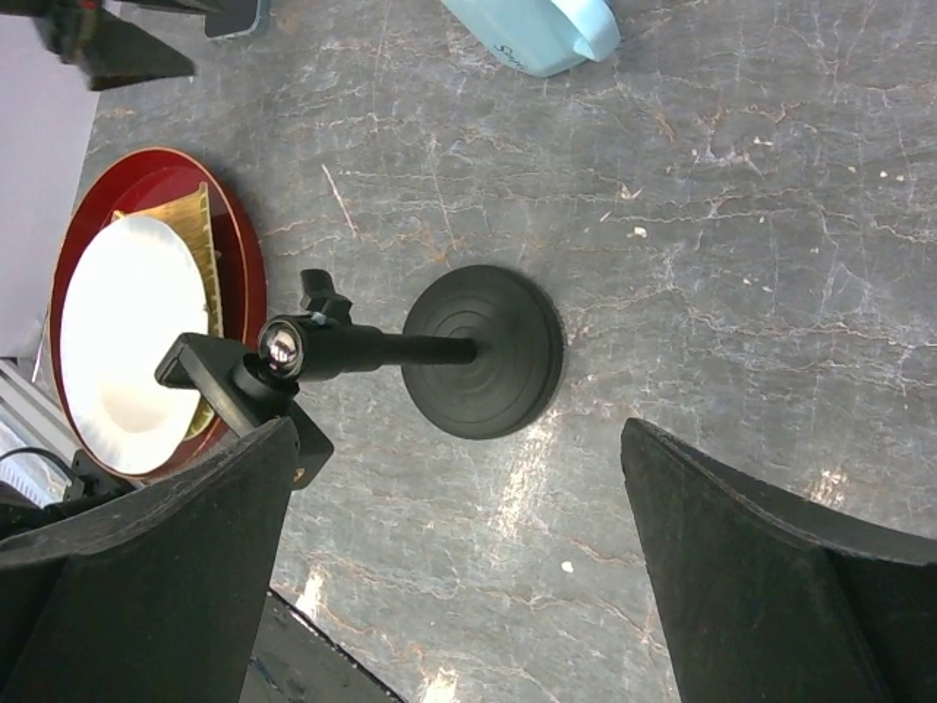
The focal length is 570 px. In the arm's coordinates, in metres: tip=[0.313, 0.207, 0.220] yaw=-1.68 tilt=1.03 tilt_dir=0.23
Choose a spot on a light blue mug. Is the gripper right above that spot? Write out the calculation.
Light blue mug: at (538, 37)
Going straight down, the gripper lands at: (634, 413)
Offset right in the image ≈ -0.028 m
Offset up in the image ≈ 0.197 m
Image right, in the arm's axes = (cos(yaw), sin(yaw)) = (cos(-1.68), sin(-1.68)) = (-0.109, -0.994)
Image up, in the arm's axes = (-sin(yaw), cos(yaw)) = (0.994, -0.109)
Move = offset right * image right + offset up * image up = -0.028 * (-0.109, -0.994) + 0.197 * (0.994, -0.109) = (0.199, 0.006) m
New position = tip + move = (0.313, 0.207) + (0.199, 0.006) = (0.512, 0.213) m
Length of the move = sqrt(0.199^2 + 0.006^2) = 0.199 m
Lined up (within 0.02 m)? 0.199 >= 0.02, so no
